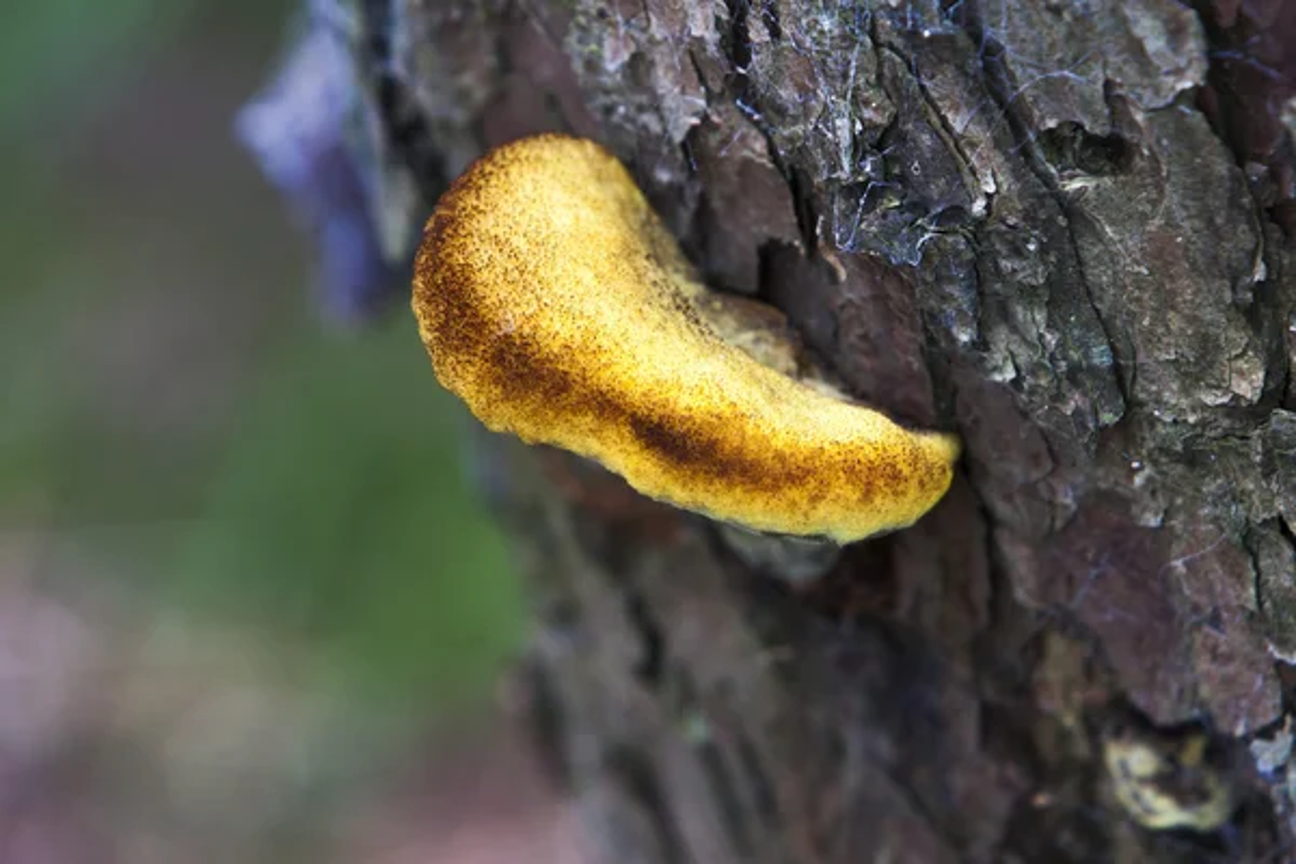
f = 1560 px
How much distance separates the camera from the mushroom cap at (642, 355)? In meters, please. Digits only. 0.207
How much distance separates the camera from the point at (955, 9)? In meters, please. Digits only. 0.203
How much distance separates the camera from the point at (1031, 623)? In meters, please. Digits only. 0.254
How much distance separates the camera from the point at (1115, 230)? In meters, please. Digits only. 0.205
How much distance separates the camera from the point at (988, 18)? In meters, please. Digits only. 0.201
